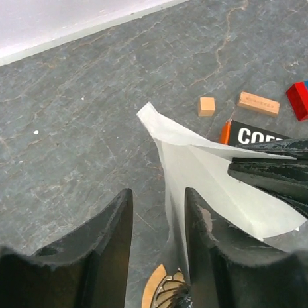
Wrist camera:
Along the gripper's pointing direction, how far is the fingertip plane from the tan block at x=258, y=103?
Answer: 32.8 cm.
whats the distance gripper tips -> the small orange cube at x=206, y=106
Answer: 37.4 cm.
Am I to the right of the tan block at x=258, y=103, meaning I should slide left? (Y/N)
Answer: N.
